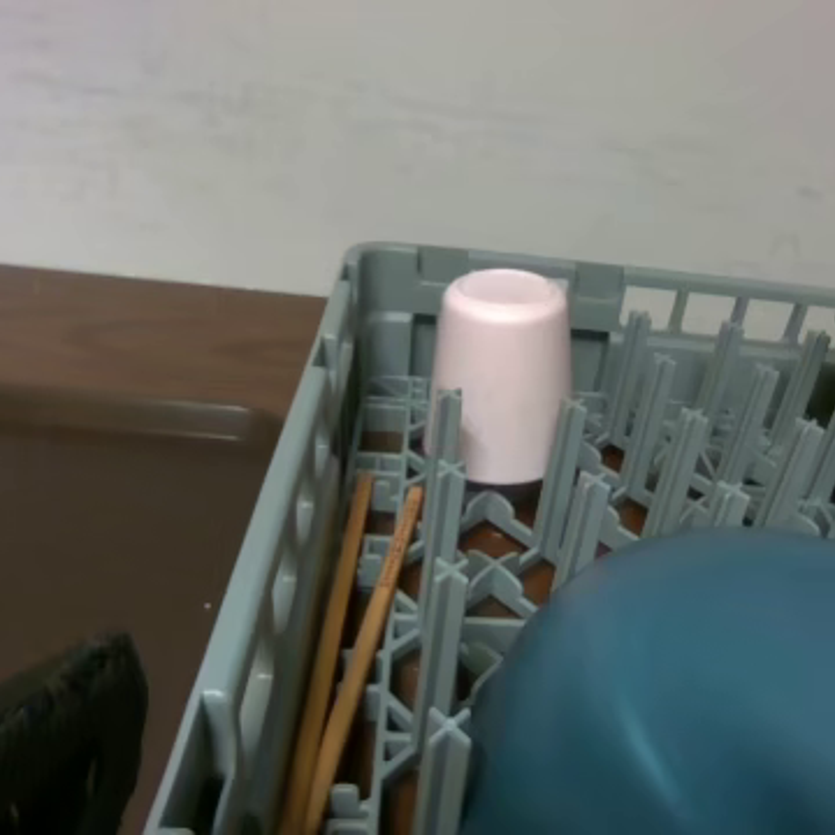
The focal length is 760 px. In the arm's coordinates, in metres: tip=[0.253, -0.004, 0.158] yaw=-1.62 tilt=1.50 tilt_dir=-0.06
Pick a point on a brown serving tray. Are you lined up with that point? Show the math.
Brown serving tray: at (3, 520)
Spot straight below the gripper: below the picture
Error right in the picture ≈ -0.213 m
Error up in the picture ≈ 0.209 m
Picture right, in the arm's axes = (cos(yaw), sin(yaw)) = (cos(-1.62), sin(-1.62)) = (-0.049, -0.999)
Picture up, in the arm's axes = (-sin(yaw), cos(yaw)) = (0.999, -0.049)
Move = error right × picture right + error up × picture up = -0.213 × (-0.049, -0.999) + 0.209 × (0.999, -0.049) = (0.219, 0.203) m
Target = tip + move = (0.253, -0.004) + (0.219, 0.203) = (0.472, 0.199) m
Length of the move = √(0.219² + 0.203²) = 0.299 m
Lined up (within 0.02 m)? 0.299 ≥ 0.02, so no
